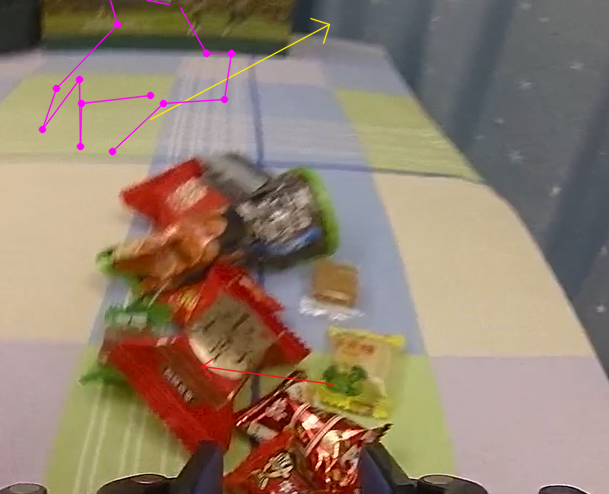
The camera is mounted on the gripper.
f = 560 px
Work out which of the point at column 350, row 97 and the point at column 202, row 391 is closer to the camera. The point at column 202, row 391.
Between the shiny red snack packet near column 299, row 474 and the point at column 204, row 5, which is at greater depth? The point at column 204, row 5.
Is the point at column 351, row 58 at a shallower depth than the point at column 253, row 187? No.
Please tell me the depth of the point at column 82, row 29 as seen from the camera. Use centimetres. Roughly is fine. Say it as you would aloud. Fifty-five centimetres.
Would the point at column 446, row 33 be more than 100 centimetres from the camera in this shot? No.
